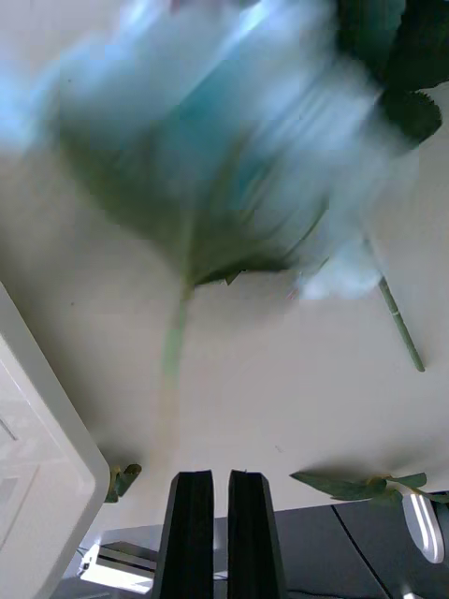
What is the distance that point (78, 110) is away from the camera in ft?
0.65

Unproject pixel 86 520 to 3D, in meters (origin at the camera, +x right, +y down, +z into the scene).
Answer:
(-0.108, 0.177, 0.289)

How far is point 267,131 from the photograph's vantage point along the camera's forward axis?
172mm

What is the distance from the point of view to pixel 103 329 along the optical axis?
0.27 m

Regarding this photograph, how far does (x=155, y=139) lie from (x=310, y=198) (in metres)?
0.09

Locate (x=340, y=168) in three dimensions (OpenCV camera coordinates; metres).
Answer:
(0.058, -0.065, 0.181)

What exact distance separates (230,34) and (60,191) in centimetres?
12.9

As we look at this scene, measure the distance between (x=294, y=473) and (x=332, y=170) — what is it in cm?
30.4

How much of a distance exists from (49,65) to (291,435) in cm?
32.8

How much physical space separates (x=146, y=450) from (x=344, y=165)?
0.30 meters

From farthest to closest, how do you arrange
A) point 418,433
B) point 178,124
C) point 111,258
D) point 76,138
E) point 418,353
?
point 418,433
point 418,353
point 111,258
point 76,138
point 178,124

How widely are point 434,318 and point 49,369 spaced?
28.6 cm

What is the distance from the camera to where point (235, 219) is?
0.20 metres

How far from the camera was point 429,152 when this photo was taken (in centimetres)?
21.3

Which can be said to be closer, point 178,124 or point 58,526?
point 178,124

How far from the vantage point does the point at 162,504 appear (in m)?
0.39

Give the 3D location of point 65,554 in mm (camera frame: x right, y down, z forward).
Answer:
(-116, 189, 268)

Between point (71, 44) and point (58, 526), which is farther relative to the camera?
point (58, 526)

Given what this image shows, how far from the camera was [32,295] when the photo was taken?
0.26m

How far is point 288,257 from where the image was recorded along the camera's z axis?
0.24 m

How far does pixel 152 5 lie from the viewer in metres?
0.17

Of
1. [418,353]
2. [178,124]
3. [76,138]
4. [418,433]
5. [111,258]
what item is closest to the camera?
[178,124]

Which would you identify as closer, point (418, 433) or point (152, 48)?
point (152, 48)
